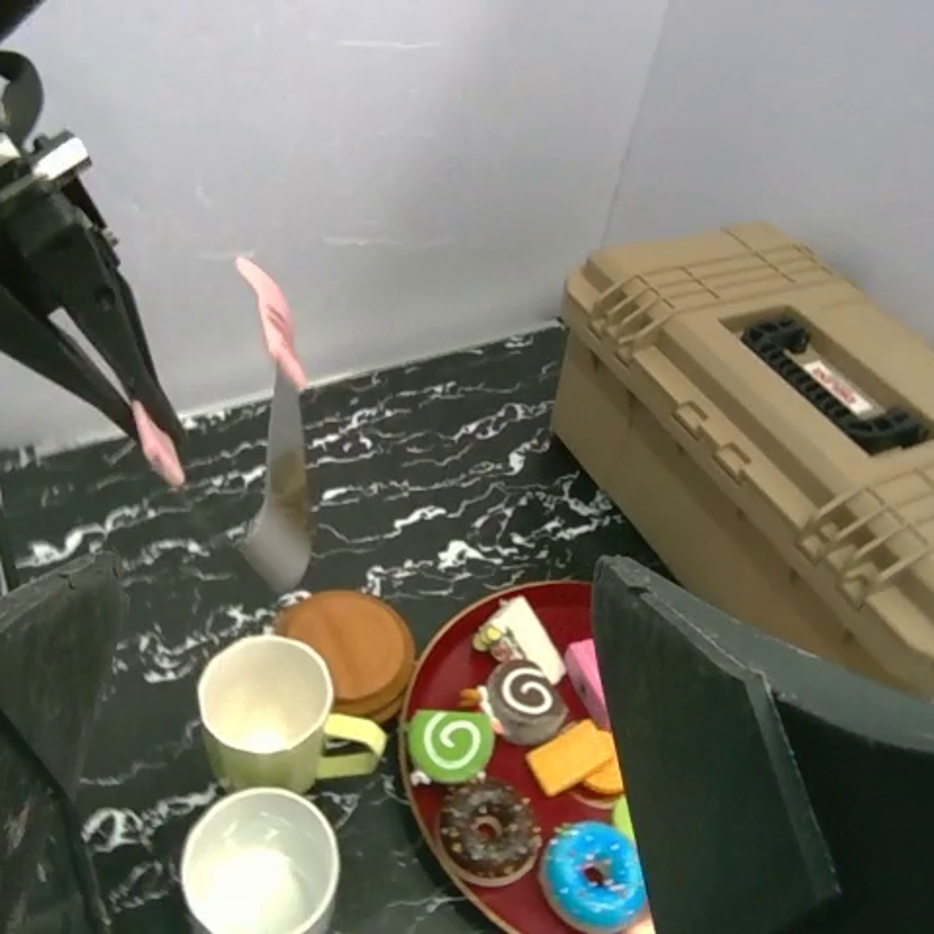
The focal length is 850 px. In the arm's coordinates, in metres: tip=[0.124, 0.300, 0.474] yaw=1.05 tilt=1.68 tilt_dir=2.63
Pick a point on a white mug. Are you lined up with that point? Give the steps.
White mug: pixel (257, 857)
Going straight down, the gripper lands: below the image
Gap right in the image ~ -0.047 m
Gap up in the image ~ 0.103 m
Image right, in the arm's axes = (cos(yaw), sin(yaw)) = (cos(1.05), sin(1.05)) = (0.498, 0.867)
Image up, in the arm's axes = (-sin(yaw), cos(yaw)) = (-0.867, 0.498)
Move = gap right * image right + gap up * image up = -0.047 * (0.498, 0.867) + 0.103 * (-0.867, 0.498) = (-0.113, 0.011) m
Goal = tip + move = (0.124, 0.300) + (-0.113, 0.011) = (0.011, 0.311) m
Length of the move = sqrt((-0.113)**2 + 0.011**2) = 0.114 m
Lined up (within 0.02 m)? 0.114 >= 0.02, so no
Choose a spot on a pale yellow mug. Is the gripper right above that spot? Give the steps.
Pale yellow mug: pixel (263, 682)
Going straight down, the gripper lands: below the image
Gap right in the image ~ -0.050 m
Gap up in the image ~ 0.198 m
Image right, in the arm's axes = (cos(yaw), sin(yaw)) = (cos(1.05), sin(1.05)) = (0.498, 0.867)
Image up, in the arm's axes = (-sin(yaw), cos(yaw)) = (-0.867, 0.498)
Move = gap right * image right + gap up * image up = -0.050 * (0.498, 0.867) + 0.198 * (-0.867, 0.498) = (-0.197, 0.055) m
Goal = tip + move = (0.124, 0.300) + (-0.197, 0.055) = (-0.073, 0.355) m
Length of the move = sqrt((-0.197)**2 + 0.055**2) = 0.205 m
Lined up (within 0.02 m)? 0.205 >= 0.02, so no
